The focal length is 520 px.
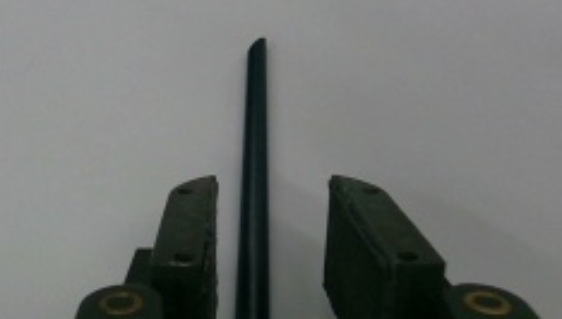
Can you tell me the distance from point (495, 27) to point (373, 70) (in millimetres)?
40

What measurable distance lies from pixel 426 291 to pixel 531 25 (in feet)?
0.39

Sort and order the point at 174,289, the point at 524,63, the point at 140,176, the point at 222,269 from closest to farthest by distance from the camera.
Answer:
the point at 174,289, the point at 222,269, the point at 140,176, the point at 524,63

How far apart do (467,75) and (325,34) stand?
0.134ft

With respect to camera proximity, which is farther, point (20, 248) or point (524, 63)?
point (524, 63)

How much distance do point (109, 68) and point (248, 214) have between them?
0.200 feet

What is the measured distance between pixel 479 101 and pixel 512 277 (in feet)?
0.16

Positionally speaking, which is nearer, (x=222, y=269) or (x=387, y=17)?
(x=222, y=269)

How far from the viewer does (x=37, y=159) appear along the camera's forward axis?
0.432 feet

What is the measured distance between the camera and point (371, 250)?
3.05 inches

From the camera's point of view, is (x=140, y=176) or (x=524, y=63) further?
(x=524, y=63)

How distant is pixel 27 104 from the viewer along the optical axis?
13.9 cm

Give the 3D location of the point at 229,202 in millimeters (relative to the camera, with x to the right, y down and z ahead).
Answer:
(-13, 11, 130)

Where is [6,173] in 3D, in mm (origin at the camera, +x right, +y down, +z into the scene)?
(-72, 4, 129)

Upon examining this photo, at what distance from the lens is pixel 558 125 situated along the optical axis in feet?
0.48

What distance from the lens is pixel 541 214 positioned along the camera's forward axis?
0.13 m

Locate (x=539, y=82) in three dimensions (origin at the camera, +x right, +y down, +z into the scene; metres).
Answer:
(0.070, -0.021, 0.152)

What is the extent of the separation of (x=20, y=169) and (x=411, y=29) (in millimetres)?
116

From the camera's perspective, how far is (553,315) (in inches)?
4.87

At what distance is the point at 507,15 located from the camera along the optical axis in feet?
0.53

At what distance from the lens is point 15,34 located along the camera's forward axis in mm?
149

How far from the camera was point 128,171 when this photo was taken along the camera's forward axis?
132 millimetres

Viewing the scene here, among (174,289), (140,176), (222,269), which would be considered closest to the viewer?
(174,289)
